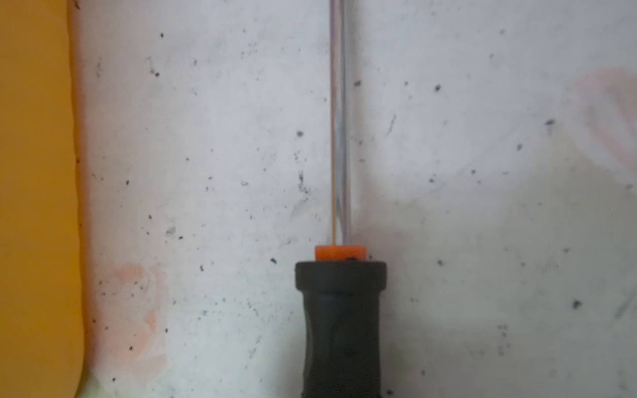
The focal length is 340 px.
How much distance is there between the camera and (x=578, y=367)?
0.266 feet

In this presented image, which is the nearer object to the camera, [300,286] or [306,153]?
[300,286]

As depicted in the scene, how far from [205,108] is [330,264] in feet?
0.25

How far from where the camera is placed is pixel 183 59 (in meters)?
0.13

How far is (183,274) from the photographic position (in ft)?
0.40

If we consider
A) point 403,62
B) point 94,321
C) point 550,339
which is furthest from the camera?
point 94,321

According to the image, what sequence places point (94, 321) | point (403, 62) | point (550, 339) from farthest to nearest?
1. point (94, 321)
2. point (403, 62)
3. point (550, 339)

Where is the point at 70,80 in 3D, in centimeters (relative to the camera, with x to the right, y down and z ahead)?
(-9.9, -4.3, 14.5)

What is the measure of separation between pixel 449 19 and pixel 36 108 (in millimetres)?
137

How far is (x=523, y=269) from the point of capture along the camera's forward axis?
0.09m

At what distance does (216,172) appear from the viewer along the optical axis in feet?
0.40

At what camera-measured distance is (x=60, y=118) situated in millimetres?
132

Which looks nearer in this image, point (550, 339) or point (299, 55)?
point (550, 339)

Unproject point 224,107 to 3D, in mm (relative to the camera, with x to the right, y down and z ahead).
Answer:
(-33, -29, 123)

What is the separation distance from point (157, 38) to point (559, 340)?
16.0 cm

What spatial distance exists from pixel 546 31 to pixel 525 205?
4.4cm

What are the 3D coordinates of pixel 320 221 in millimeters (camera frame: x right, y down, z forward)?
(1, 7, 107)

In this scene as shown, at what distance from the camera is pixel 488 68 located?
0.10 metres

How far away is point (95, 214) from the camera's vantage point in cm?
13.5

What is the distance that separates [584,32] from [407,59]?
0.04 m

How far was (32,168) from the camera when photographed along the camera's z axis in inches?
4.63

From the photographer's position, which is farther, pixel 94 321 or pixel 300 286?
pixel 94 321

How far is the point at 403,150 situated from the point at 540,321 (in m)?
0.06
